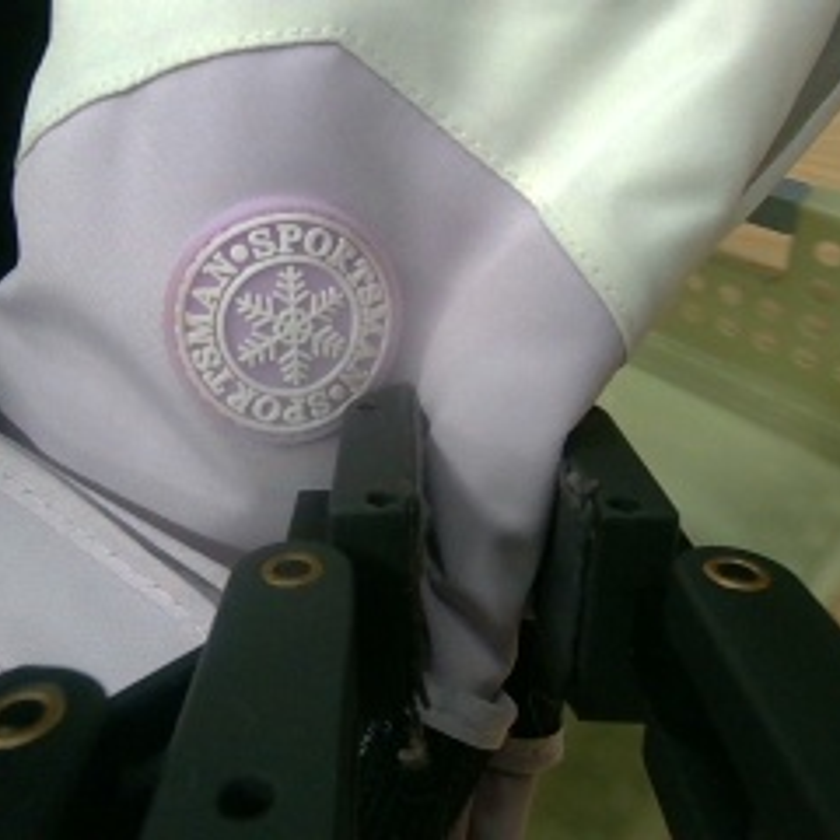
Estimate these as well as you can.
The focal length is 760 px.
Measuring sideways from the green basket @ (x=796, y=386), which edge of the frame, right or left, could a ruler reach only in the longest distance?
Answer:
left
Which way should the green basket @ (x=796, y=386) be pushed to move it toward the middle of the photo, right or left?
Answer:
left
